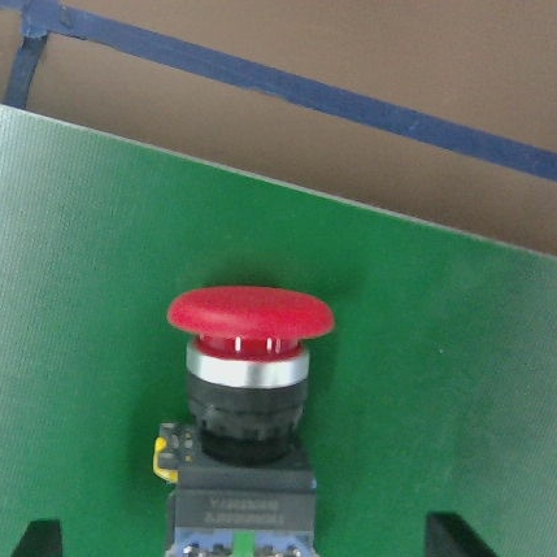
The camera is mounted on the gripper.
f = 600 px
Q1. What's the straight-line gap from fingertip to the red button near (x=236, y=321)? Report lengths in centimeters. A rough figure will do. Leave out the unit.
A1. 6

